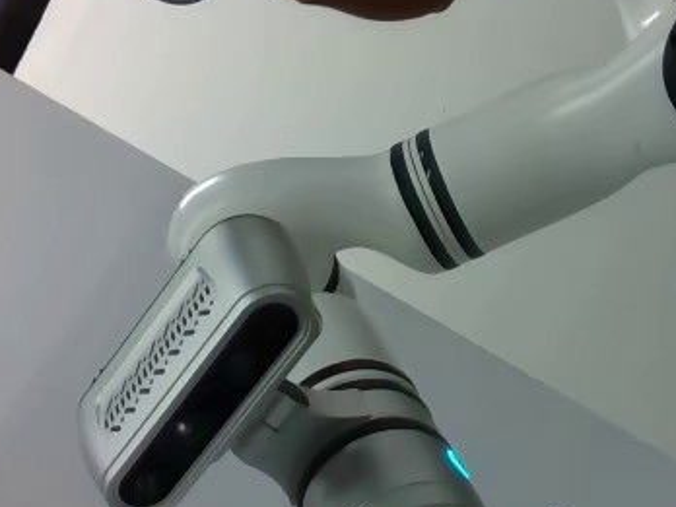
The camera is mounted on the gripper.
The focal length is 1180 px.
Need the closer of the spot at pixel (249, 101) and the spot at pixel (53, 428) to the camera.

The spot at pixel (53, 428).

What's the range from the camera to the spot at pixel (657, 232)? No need to be exact.

186 cm.

Estimate the camera's range to the spot at pixel (519, 49). No need to be exact.

196 cm.

What's the z-distance of the spot at pixel (16, 494) from the camera? No need to be exact.

93 cm.

depth of the spot at pixel (513, 385)
No need to be exact.

93 cm.

